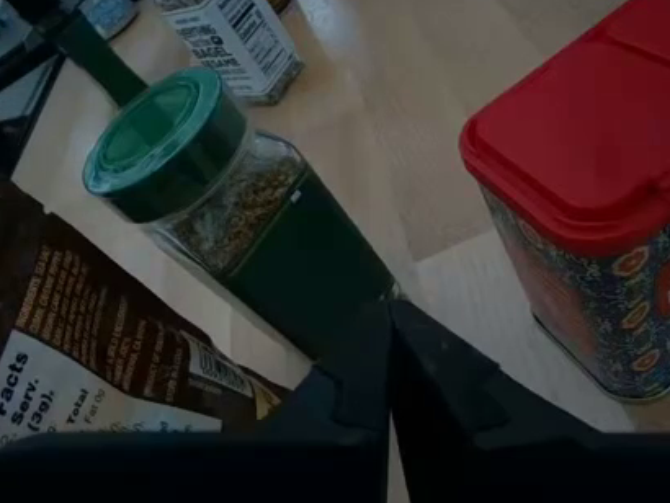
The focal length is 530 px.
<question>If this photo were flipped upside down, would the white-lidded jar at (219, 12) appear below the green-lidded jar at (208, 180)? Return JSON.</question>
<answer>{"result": "yes"}</answer>
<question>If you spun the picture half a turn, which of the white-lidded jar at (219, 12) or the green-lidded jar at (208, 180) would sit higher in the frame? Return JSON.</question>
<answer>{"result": "the green-lidded jar"}</answer>
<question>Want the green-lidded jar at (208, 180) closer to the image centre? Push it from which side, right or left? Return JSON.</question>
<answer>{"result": "left"}</answer>
